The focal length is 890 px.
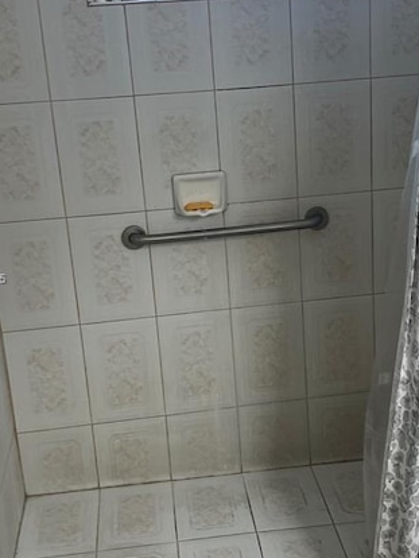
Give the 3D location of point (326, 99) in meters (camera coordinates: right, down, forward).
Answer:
(0.37, -0.56, 2.76)

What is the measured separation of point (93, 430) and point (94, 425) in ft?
0.06

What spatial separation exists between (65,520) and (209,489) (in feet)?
1.57

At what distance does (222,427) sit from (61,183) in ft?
3.23

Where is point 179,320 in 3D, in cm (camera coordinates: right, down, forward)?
(-10, 13, 291)

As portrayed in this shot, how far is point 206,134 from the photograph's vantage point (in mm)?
2752

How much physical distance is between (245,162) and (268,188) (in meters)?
0.11

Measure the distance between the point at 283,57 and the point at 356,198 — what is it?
0.51m

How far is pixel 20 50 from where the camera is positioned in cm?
265

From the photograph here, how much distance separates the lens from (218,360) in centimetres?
297

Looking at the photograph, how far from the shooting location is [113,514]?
2892 mm

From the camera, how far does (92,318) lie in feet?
9.48

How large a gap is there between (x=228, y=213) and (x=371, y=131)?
1.72 ft

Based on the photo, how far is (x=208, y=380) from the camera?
2.99m

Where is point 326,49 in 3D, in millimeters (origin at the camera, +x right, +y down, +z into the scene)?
(362, -709, 2718)

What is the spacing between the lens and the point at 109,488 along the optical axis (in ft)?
9.97

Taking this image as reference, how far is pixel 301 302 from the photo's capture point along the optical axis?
2.94 meters

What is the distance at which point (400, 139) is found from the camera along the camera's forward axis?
2.82m
